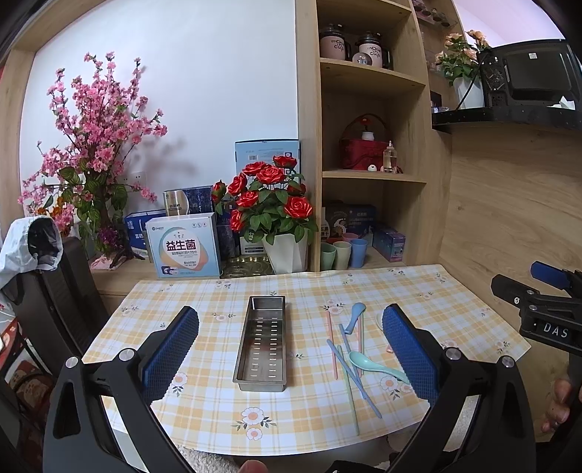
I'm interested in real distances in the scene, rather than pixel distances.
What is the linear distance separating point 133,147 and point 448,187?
1.45m

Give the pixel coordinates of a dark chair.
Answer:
[57,291]

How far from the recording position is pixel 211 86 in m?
0.85

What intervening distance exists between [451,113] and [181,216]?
1037 millimetres

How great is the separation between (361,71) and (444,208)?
23.73 inches

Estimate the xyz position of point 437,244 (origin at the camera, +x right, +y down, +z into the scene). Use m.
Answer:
(0.611, 0.029, 0.810)

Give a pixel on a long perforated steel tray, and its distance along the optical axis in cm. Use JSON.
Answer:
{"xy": [263, 341], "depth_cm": 49.3}

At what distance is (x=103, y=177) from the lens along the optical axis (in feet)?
2.49

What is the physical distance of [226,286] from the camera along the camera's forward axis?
0.73m

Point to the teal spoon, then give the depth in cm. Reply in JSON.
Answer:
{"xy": [378, 365], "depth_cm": 38.8}

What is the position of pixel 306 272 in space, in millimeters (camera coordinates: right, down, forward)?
(54, 125, 790)

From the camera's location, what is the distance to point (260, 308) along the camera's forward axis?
0.61 meters

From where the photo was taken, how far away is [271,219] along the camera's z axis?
631mm

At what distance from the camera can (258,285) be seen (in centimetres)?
73.7

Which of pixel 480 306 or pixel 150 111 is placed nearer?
pixel 480 306

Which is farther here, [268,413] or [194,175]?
[194,175]

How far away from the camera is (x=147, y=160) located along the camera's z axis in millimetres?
932

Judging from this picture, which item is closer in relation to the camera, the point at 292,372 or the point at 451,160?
the point at 292,372

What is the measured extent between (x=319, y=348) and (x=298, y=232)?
0.34 metres

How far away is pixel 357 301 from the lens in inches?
25.23
